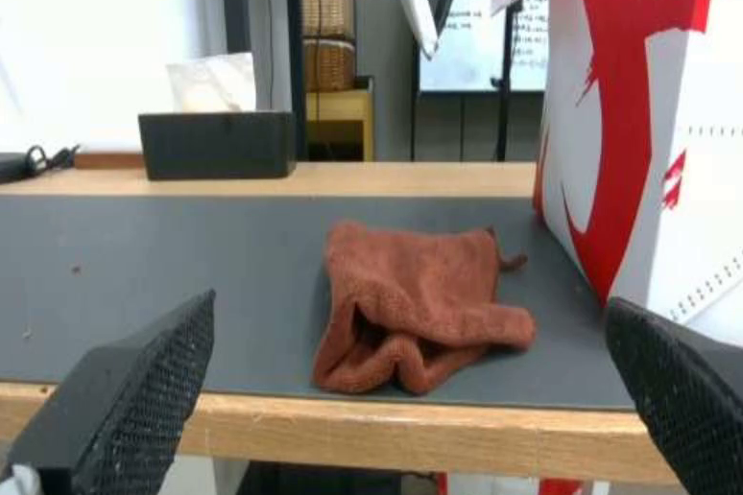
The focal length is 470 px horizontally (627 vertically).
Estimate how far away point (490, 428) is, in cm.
22.6
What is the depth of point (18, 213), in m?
0.594
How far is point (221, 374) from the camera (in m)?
0.262
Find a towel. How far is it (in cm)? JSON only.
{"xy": [415, 309], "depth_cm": 23.7}
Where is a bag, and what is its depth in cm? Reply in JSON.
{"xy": [723, 131], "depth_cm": 23.1}
